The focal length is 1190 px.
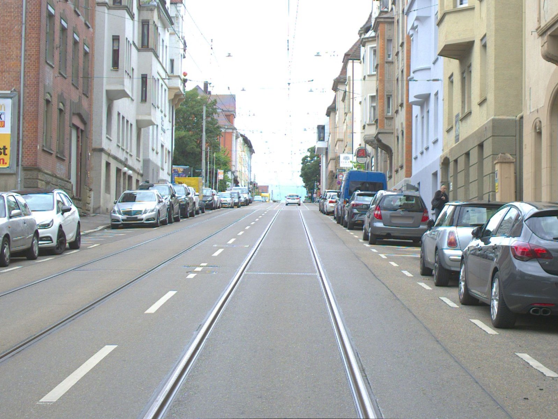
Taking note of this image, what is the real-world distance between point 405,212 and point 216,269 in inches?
498

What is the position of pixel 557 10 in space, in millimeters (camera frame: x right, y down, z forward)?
(5497, -3892, 23478)

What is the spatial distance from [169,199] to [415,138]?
17.9 m

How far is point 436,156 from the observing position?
50845mm

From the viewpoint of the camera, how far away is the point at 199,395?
9.07 metres

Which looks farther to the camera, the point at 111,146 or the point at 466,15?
the point at 111,146

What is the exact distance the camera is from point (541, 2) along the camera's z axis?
94.7 feet

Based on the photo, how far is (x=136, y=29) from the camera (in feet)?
197

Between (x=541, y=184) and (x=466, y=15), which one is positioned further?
(x=466, y=15)

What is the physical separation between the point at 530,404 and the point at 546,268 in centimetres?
424

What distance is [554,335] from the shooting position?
13.1m

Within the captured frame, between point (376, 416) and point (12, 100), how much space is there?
122ft

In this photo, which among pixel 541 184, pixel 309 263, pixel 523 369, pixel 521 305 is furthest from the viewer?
pixel 541 184

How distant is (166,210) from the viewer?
45.7m

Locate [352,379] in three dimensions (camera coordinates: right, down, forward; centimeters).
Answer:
(61, 139, 983)

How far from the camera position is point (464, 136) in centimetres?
4249

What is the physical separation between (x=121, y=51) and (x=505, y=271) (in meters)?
48.0

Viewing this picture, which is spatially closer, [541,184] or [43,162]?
[541,184]

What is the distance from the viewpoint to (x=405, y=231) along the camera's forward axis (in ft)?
111

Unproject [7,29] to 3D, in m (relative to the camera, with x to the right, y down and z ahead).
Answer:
(-9.91, -6.51, 43.76)

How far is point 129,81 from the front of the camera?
59.6 meters

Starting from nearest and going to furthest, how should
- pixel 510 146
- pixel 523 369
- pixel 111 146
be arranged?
pixel 523 369
pixel 510 146
pixel 111 146

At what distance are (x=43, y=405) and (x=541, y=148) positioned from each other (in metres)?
21.9
